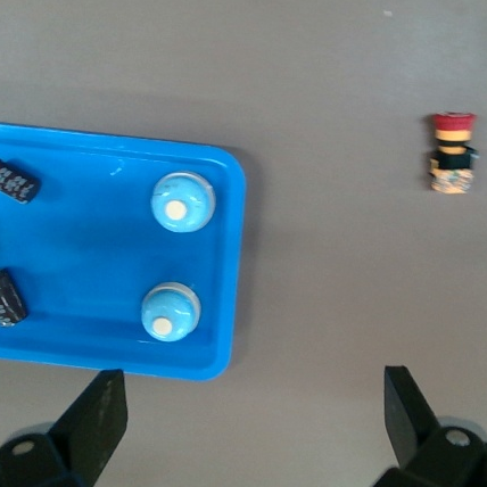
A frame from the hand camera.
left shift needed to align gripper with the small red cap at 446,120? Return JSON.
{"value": false}
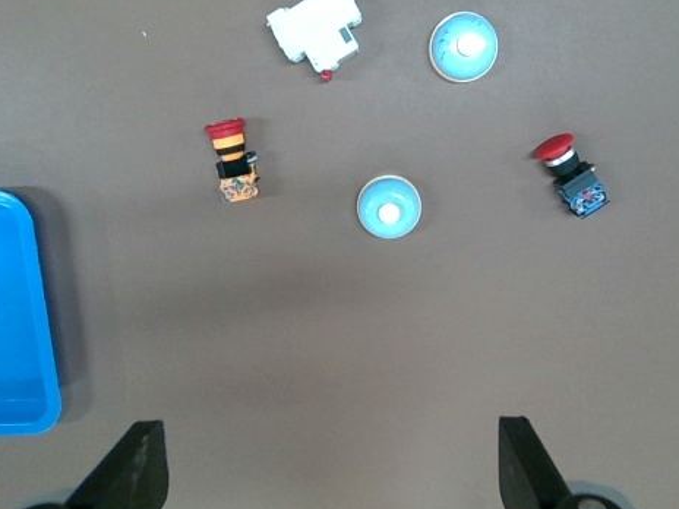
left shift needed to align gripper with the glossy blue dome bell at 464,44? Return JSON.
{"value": false}
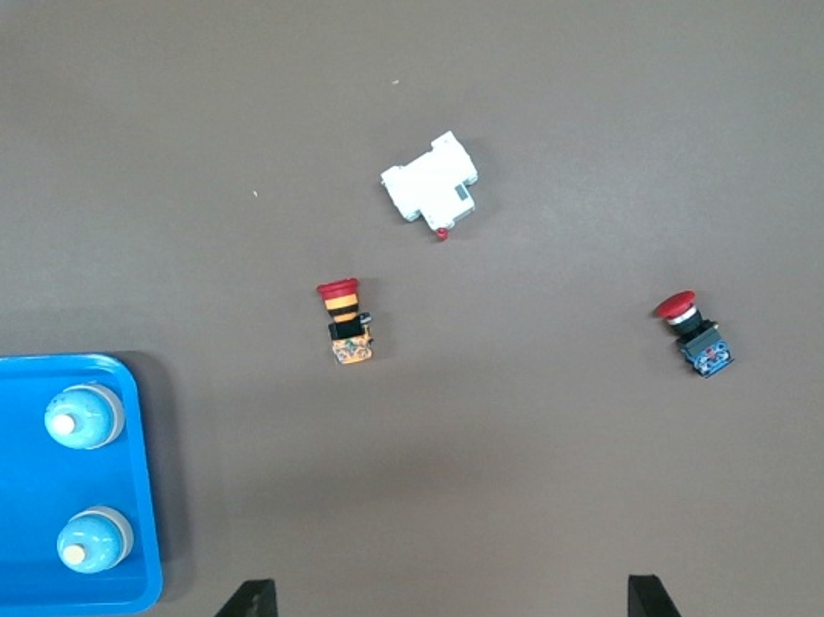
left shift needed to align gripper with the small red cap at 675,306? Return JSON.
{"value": false}
